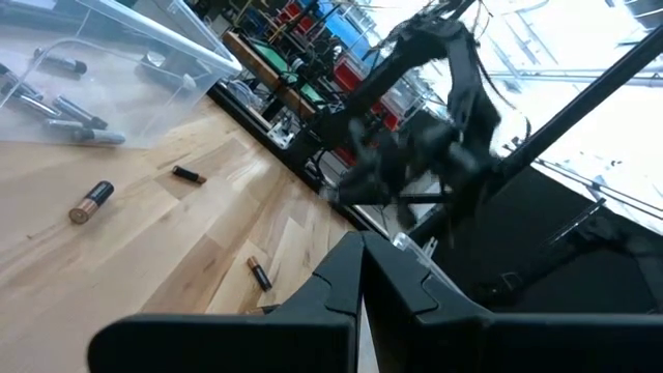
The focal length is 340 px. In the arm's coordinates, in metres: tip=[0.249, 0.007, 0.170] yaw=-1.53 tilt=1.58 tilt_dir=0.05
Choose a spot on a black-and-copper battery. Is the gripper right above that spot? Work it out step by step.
Black-and-copper battery: pixel (81, 212)
Going straight down, the gripper lands: below the image
Gap right in the image ≈ -0.122 m
Gap up in the image ≈ 0.148 m
Image right, in the arm's axes = (cos(yaw), sin(yaw)) = (cos(-1.53), sin(-1.53)) = (0.041, -0.999)
Image up, in the arm's axes = (-sin(yaw), cos(yaw)) = (0.999, 0.041)
Move = gap right · image right + gap up · image up = -0.122 · (0.041, -0.999) + 0.148 · (0.999, 0.041) = (0.143, 0.128) m
Target = tip + move = (0.249, 0.007) + (0.143, 0.128) = (0.392, 0.135) m
Distance to move = √(0.143² + 0.128²) = 0.192 m
Lined up (within 0.02 m)? 0.192 ≥ 0.02, so no
